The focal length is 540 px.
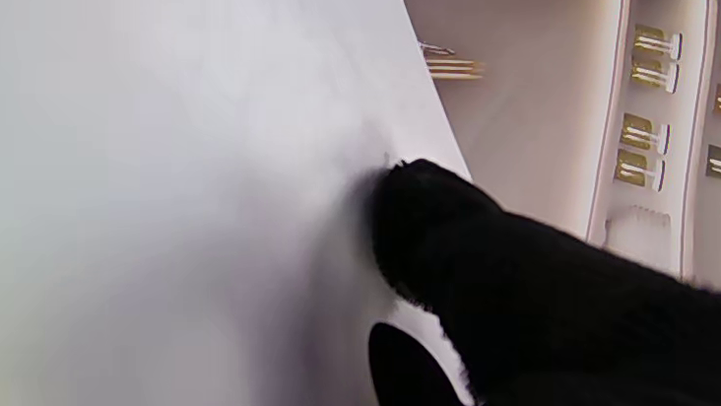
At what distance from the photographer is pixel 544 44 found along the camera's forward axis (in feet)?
2.469

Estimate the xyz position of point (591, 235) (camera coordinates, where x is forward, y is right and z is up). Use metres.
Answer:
(0.640, 0.265, -0.037)

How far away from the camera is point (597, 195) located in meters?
0.663

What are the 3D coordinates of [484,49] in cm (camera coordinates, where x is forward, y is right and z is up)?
(74.4, 16.6, 20.9)

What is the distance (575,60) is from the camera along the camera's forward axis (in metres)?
0.746

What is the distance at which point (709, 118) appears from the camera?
0.728m

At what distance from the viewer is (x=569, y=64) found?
2.435ft

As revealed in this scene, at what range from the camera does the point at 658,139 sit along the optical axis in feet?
2.316

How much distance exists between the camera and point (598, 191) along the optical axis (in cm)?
66.5

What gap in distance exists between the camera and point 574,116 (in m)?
0.708

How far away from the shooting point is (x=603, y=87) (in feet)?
2.401

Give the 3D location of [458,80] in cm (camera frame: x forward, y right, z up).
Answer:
(72.2, 12.8, 16.2)
